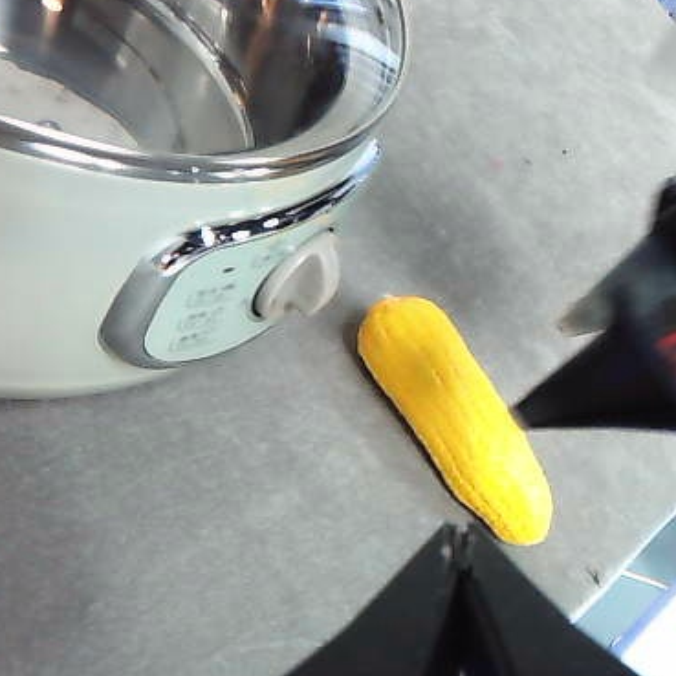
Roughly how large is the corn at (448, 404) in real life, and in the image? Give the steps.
Actual span ≈ 13.7 cm
Edge pixels: (380, 301), (539, 540)
Span in pixels = √((539 − 380)² + (540 − 301)²) = 287 px
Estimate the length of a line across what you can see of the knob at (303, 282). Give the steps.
Actual span ≈ 3.6 cm
Edge pixels: (263, 318), (336, 254)
Span in pixels = √((336 − 263)² + (318 − 254)²) = 97 px
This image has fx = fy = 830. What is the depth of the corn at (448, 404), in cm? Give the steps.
Depth = focal length × actual span / span in pixels = 830 × 13.7 / 287 = 39.6 cm
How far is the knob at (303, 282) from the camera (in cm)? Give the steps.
Depth = focal length × actual span / span in pixels = 830 × 3.6 / 97 = 30.8 cm
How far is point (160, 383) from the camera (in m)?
0.338
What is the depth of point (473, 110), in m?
0.582
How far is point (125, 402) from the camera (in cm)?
32.5
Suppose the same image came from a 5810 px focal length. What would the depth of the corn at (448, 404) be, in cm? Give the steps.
Depth = focal length × actual span / span in pixels = 5810 × 13.7 / 287 = 277.3 cm
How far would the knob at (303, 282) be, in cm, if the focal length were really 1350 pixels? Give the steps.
Depth = focal length × actual span / span in pixels = 1350 × 3.6 / 97 = 50.1 cm
